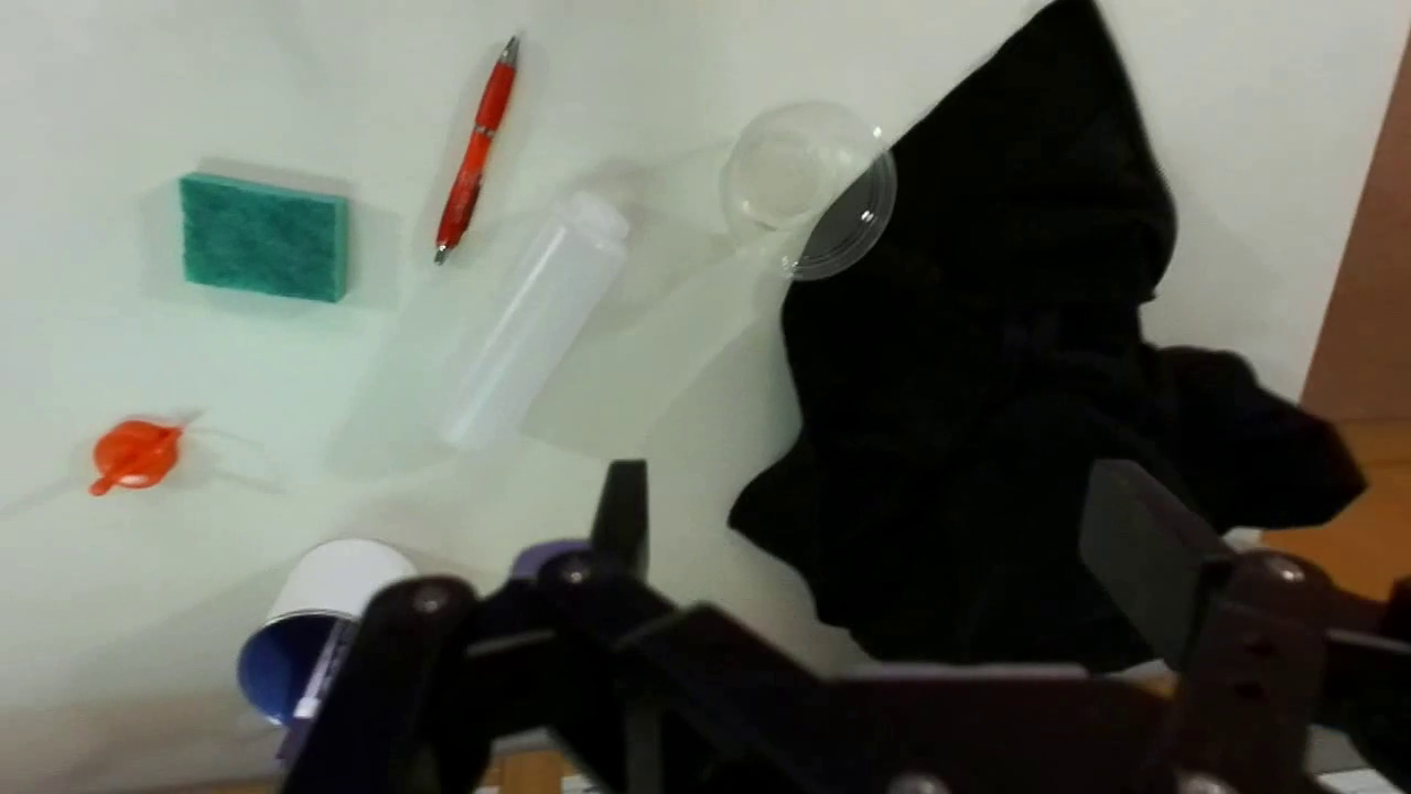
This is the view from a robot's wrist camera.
**The white bottle located at (502,365) is how far from the green sponge located at (267,233) in cm?**
14.6 cm.

**Sanity check: how long is the white bottle really in cm?**
18.1 cm.

**How much is the width of the white bottle in cm?**
4.7 cm.

